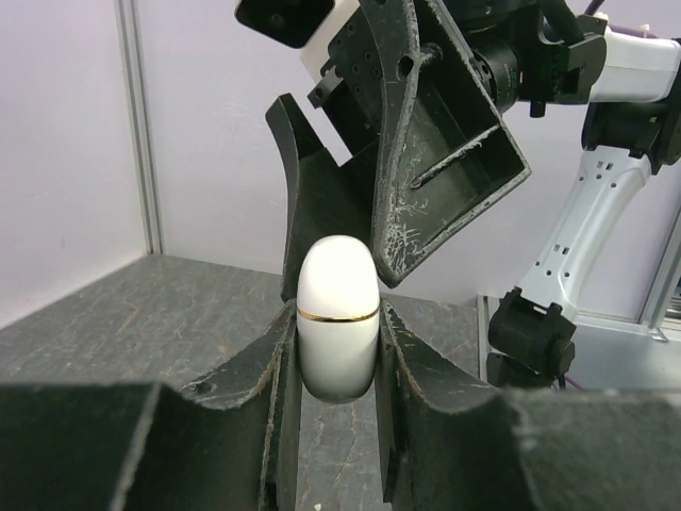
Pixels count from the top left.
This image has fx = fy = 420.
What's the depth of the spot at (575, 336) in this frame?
69.2 cm.
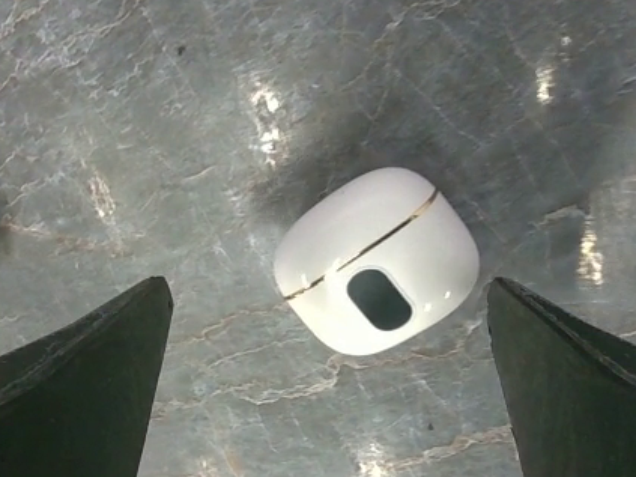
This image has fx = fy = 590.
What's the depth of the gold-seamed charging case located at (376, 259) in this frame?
15.1 cm.
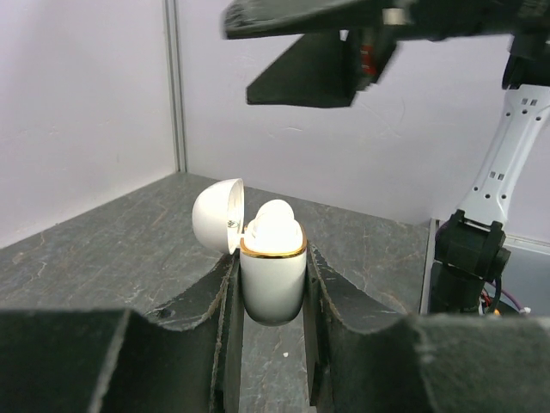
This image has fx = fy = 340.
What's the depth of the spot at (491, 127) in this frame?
67.8 cm.
